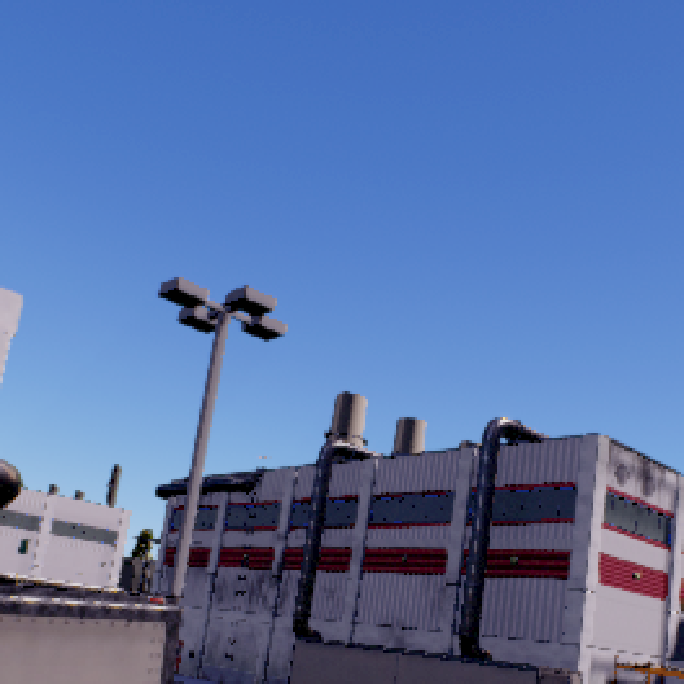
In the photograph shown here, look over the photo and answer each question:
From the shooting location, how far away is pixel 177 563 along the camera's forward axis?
15115 mm

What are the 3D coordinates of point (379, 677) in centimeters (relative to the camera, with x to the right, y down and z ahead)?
(159, 1439, 3335)

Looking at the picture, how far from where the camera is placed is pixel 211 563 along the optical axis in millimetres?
60468

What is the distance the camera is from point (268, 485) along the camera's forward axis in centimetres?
5848

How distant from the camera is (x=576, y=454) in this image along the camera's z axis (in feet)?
128

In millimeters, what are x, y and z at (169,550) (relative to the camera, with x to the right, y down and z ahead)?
(-13378, 17050, 66067)

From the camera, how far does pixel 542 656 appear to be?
36.1 m

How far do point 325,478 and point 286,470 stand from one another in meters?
6.86

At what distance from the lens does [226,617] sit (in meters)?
57.0

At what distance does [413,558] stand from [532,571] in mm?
8532

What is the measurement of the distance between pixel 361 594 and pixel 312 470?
1043 cm

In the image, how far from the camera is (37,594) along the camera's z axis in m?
6.38

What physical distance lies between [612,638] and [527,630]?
4162 mm

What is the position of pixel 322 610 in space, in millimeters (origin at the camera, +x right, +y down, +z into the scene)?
(-1127, 16773, 49499)

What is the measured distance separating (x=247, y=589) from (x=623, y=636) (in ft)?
91.4

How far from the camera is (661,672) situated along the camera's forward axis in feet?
116

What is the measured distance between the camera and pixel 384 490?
4887cm

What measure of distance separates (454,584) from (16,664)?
1499 inches
